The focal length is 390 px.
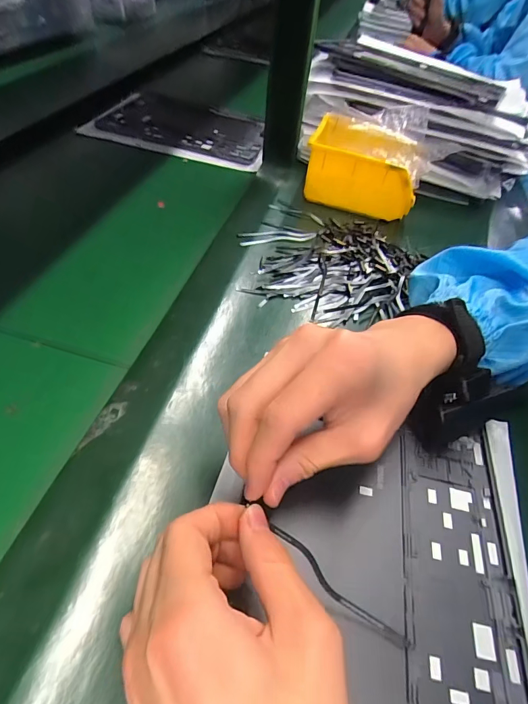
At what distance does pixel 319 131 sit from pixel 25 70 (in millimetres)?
674

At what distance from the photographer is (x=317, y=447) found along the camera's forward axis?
0.206 meters

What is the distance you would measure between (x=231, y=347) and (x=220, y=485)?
12.1 centimetres

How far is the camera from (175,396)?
0.291 meters

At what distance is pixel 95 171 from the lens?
0.622m

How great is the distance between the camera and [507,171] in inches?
19.88

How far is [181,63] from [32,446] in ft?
3.294

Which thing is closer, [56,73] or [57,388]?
[57,388]

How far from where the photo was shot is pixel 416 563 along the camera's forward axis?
0.772 ft

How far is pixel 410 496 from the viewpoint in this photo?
0.865 ft

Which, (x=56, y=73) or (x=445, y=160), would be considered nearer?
(x=445, y=160)

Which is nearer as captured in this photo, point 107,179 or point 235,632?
point 235,632

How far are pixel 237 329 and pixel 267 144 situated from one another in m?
0.408

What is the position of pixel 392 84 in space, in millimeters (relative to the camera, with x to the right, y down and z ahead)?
(161, -334, 491)

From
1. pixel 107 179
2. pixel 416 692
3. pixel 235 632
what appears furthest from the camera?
pixel 107 179

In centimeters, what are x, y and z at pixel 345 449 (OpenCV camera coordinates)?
(4.3, 5.1, 20.6)

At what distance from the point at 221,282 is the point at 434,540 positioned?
0.271 m

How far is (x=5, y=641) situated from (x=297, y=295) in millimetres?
317

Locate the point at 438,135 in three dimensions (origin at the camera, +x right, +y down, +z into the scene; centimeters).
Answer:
(22.1, -27.4, 49.7)

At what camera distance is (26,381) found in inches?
11.89

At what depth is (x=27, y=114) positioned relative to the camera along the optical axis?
0.842 m

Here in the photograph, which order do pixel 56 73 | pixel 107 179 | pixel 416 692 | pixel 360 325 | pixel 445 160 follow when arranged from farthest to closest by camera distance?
pixel 56 73
pixel 107 179
pixel 445 160
pixel 360 325
pixel 416 692

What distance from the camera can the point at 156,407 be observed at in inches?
11.09
